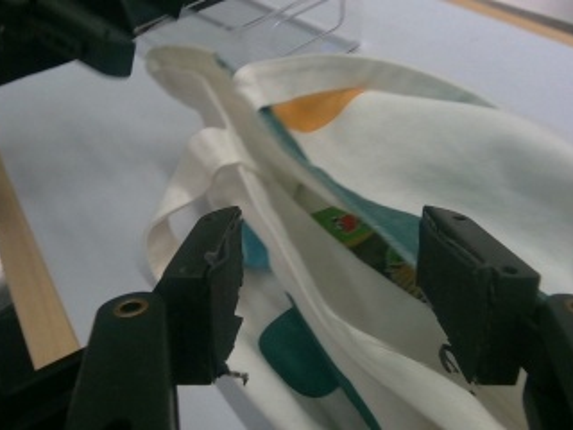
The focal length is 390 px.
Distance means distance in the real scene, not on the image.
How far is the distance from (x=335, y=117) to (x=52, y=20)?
0.164 meters

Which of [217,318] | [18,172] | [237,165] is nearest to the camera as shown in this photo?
[217,318]

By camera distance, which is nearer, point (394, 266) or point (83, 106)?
point (394, 266)

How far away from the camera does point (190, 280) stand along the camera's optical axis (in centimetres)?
7.1

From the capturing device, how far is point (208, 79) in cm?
22.5

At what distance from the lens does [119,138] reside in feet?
1.173

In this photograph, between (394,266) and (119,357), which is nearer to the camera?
(119,357)

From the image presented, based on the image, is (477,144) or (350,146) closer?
(477,144)

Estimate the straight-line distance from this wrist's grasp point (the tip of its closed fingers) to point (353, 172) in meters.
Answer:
0.152

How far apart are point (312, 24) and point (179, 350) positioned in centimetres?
45.6

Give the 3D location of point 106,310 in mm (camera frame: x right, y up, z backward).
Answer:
(-30, -16, -67)

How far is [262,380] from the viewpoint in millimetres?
186

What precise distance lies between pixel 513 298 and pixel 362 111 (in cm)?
20.4

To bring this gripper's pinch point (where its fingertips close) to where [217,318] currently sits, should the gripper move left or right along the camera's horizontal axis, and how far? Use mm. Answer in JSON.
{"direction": "left", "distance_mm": 26}

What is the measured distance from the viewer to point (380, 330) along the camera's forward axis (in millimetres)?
181

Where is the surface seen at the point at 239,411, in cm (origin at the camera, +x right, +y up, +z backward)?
(-2.5, -10.6, -21.0)

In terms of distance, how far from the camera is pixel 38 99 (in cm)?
40.8

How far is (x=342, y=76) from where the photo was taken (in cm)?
25.6

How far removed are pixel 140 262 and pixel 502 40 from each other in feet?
1.353

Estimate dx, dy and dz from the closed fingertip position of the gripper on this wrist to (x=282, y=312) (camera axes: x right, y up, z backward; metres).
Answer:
(-0.015, -0.050, -0.112)

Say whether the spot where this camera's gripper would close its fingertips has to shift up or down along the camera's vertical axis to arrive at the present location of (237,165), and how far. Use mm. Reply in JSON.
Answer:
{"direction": "up", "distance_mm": 30}

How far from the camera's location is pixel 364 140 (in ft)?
0.833

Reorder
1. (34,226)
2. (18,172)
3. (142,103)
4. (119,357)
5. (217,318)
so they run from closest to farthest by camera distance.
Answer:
(119,357)
(217,318)
(34,226)
(18,172)
(142,103)

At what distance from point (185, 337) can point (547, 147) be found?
0.212 m

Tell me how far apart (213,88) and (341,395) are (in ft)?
0.586

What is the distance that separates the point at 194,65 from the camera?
231mm

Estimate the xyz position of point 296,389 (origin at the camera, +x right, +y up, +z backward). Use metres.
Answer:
(0.005, -0.086, -0.192)
